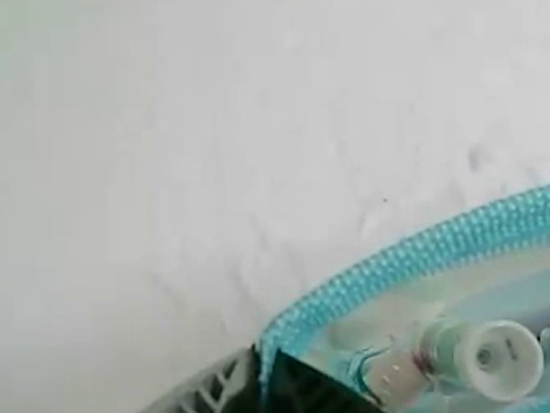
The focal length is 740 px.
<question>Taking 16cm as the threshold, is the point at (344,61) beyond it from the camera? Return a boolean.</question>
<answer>true</answer>
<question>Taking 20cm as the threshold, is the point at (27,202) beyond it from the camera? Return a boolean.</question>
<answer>true</answer>
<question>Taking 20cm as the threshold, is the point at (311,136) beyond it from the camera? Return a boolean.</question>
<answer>true</answer>
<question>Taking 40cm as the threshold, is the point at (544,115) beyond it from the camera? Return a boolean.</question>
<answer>false</answer>
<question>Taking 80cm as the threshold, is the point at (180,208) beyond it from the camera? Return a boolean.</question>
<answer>false</answer>
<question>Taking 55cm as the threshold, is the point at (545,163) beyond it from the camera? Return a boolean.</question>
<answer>false</answer>
